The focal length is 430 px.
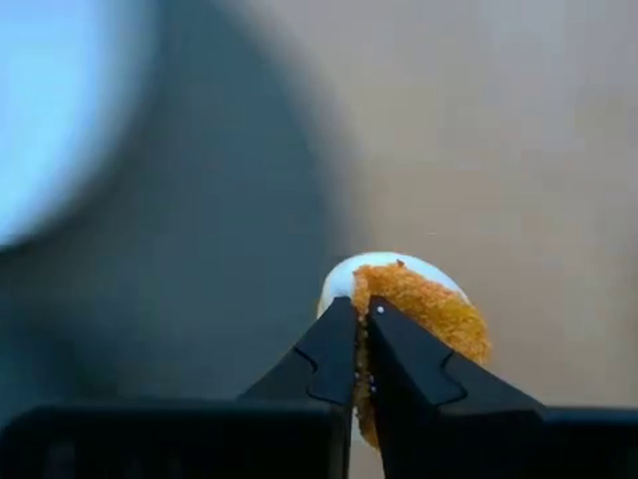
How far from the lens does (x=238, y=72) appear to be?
204 millimetres

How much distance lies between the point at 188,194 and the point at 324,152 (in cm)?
6.4

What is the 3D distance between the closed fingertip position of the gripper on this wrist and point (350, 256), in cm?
6.6

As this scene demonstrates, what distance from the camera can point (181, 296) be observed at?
0.182 m

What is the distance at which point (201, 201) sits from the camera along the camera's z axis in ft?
0.627

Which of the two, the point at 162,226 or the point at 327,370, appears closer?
the point at 327,370

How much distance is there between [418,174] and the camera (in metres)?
0.178

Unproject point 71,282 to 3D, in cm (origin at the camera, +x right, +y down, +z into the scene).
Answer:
(-11.4, 2.0, 19.3)

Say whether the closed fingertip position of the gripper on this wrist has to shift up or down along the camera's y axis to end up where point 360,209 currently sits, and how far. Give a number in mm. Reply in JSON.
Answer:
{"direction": "up", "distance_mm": 33}

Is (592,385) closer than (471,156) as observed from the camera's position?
Yes

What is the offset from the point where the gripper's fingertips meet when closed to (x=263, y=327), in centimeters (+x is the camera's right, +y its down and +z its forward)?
(-3.1, 1.5, 6.3)

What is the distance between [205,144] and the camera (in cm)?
19.8

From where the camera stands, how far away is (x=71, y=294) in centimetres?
19.2

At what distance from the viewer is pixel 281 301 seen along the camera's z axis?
0.174 meters

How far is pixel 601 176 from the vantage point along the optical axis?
0.165m

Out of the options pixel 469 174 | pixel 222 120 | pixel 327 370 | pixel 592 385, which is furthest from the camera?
pixel 222 120

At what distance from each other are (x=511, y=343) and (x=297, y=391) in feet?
0.400

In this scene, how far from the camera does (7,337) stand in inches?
7.53

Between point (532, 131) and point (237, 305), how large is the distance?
139 mm

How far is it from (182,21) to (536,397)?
232 millimetres

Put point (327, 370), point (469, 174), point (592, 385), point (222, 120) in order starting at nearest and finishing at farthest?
point (327, 370), point (592, 385), point (469, 174), point (222, 120)

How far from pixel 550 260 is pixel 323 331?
0.381ft

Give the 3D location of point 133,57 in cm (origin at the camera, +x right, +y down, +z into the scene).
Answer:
(-9.3, -9.1, 21.4)

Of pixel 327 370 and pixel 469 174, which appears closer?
pixel 327 370

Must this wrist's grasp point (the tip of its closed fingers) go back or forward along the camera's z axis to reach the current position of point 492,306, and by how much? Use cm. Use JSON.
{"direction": "forward", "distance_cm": 5.1}

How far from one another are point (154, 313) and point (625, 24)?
229 mm

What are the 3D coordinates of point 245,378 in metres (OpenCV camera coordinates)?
(-0.030, 0.055, 0.170)
